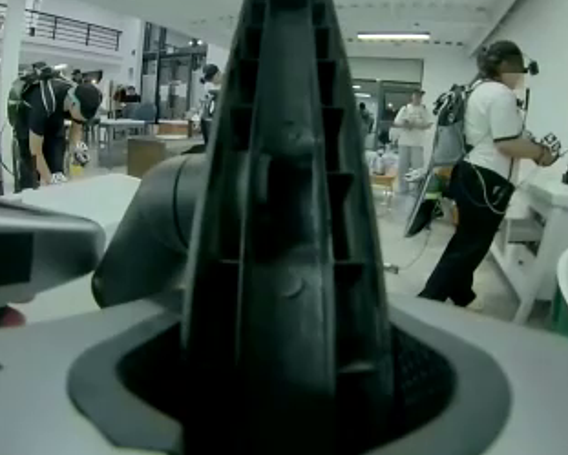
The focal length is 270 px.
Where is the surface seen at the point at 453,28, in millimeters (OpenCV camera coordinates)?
(2747, -2977, 3147)

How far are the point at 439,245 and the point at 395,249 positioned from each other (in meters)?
0.455

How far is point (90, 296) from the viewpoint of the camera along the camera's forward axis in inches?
39.71

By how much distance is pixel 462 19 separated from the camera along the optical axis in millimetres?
2824

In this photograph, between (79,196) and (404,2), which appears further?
(404,2)

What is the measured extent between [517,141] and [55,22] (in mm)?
6861

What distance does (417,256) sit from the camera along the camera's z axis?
2180mm

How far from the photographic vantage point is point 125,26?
13.126 ft

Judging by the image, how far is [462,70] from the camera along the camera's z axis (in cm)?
358.3

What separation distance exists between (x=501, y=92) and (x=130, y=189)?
1987 mm

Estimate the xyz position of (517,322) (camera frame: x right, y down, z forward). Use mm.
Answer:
(1330, 638, 1354)

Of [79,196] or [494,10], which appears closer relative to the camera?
[79,196]

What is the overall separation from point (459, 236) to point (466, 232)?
0.151ft

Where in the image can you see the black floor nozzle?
[280, 229]

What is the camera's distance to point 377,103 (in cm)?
436.7

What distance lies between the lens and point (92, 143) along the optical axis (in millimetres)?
3997

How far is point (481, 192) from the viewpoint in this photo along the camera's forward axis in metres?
1.098
